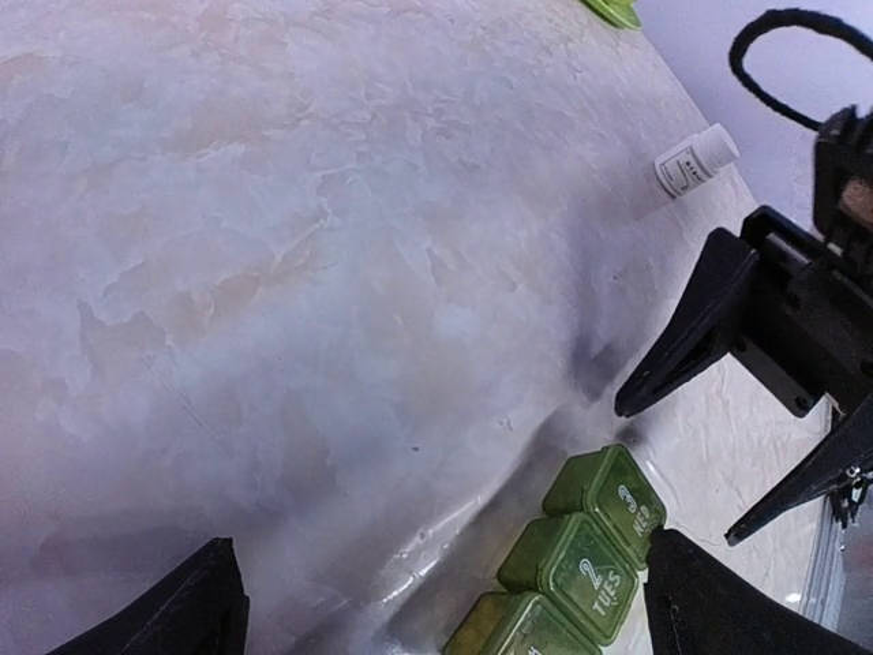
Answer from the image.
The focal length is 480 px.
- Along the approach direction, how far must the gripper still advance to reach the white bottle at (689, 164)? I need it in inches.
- 9.8in
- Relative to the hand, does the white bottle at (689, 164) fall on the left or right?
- right
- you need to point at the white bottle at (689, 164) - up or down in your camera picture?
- up
